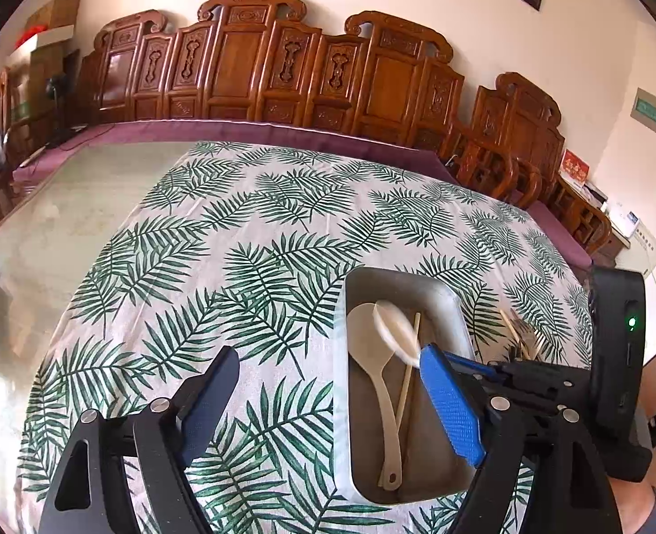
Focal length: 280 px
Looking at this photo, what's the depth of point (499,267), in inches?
around 16.5 inches
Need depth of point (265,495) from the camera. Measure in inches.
around 5.7 inches
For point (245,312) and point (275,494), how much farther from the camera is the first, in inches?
around 4.5 inches
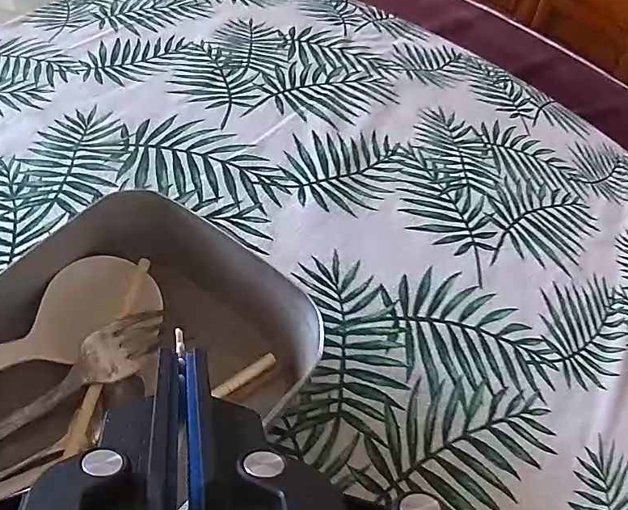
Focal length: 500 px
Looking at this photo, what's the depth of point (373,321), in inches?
around 10.5 inches
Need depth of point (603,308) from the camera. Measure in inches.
around 12.5 inches
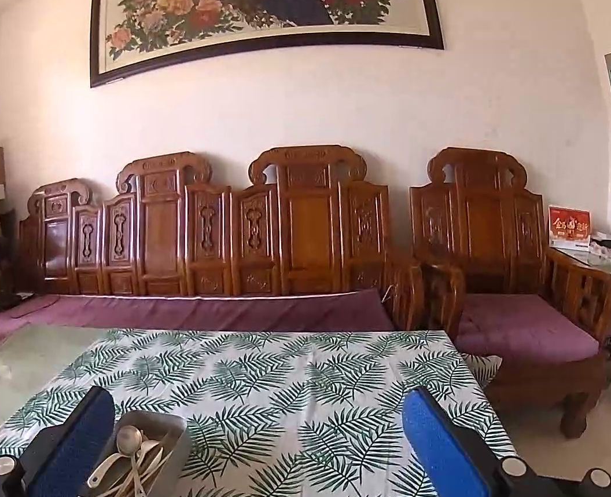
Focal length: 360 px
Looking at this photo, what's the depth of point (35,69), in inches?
around 60.3 inches
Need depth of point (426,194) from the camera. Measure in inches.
around 59.2 inches
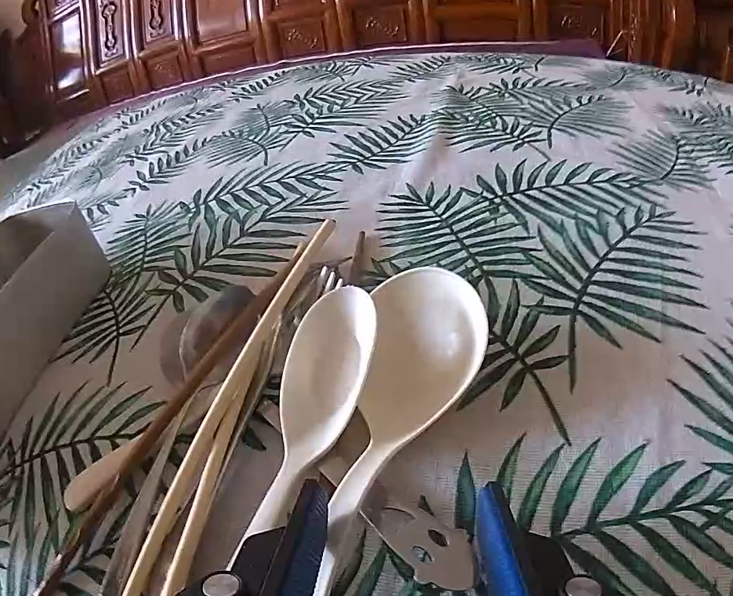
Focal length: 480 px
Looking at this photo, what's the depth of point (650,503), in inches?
around 4.8 inches
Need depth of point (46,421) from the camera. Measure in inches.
around 7.8 inches
